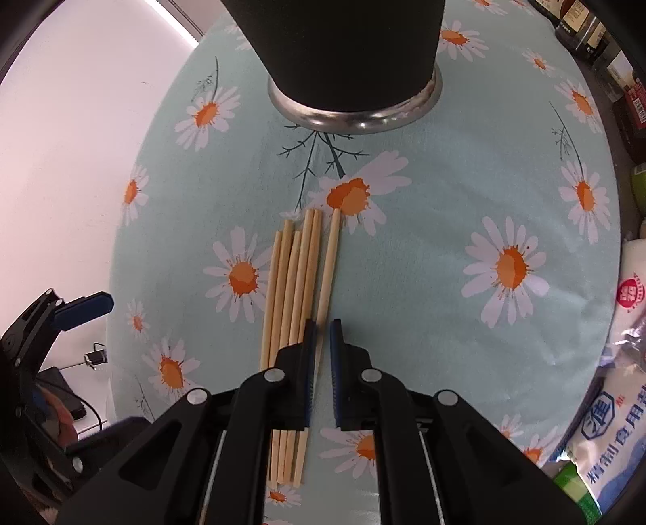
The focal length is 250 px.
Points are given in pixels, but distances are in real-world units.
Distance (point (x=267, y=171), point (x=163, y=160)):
0.104 m
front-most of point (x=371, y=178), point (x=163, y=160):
Point (x=371, y=178)
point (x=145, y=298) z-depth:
0.161 m
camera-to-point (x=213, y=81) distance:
0.151 m
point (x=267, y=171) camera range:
0.138 m
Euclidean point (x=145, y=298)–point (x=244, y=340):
0.098 m
